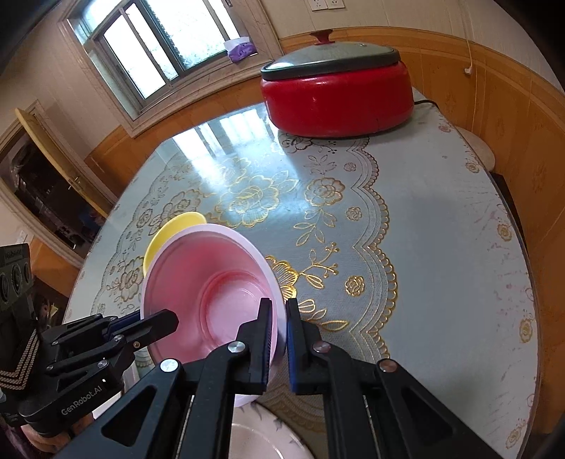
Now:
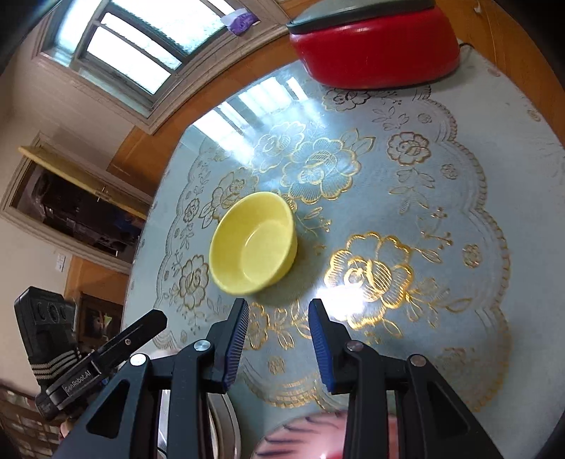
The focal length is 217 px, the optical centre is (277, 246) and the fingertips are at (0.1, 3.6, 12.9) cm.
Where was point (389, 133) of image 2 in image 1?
[312, 178]
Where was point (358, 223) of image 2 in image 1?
[262, 249]
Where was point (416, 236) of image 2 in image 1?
[306, 264]
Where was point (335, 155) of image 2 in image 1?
[263, 191]
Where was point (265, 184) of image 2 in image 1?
[204, 207]
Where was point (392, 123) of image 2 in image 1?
[319, 169]
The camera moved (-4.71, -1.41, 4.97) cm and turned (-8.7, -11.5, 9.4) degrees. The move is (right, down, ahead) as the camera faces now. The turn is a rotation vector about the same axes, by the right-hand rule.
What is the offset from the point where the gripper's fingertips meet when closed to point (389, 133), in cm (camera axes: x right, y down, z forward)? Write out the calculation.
In image 1: (312, 178)
Lens distortion: too large to triangulate
Estimated depth ≈ 20.4 cm
Right of the camera ≈ 13.0 cm
Down from the camera ≈ -13.1 cm
Offset = (right, down, depth) - fingertips = (13.0, -13.1, 20.4) - (0.1, 3.6, 12.9) = (12.9, -16.7, 7.5) cm
Is that point where the fingertips would close? no
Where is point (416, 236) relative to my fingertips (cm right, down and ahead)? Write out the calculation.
In image 1: (306, 264)
Lens distortion: too large to triangulate
Estimated depth ≈ 15.8 cm
Right of the camera ≈ 11.8 cm
Down from the camera ≈ -0.9 cm
Offset = (right, down, depth) - fingertips = (11.8, -0.9, 15.8) - (0.1, 3.6, 12.9) = (11.7, -4.5, 2.9) cm
Is that point where the fingertips would close? no
